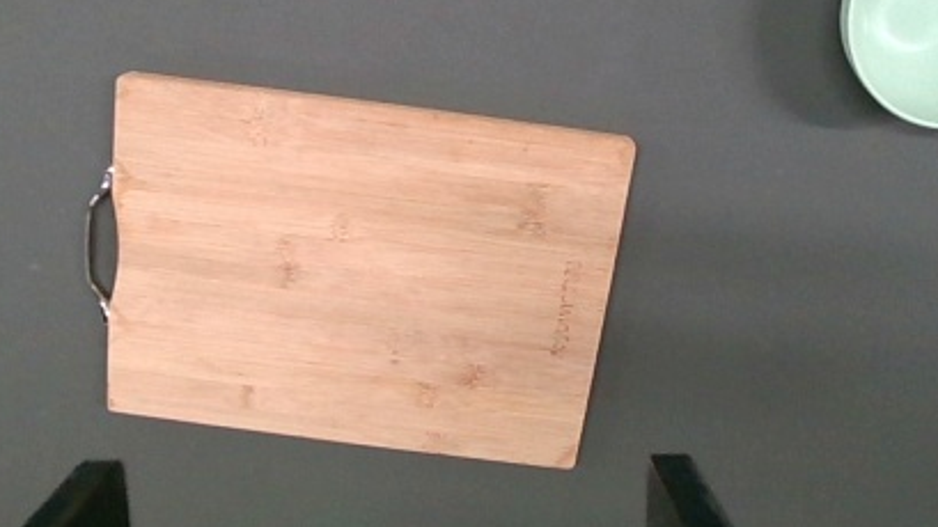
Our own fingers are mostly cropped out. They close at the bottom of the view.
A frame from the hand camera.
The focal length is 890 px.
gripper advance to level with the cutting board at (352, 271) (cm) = 42
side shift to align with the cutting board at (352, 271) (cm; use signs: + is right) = -5
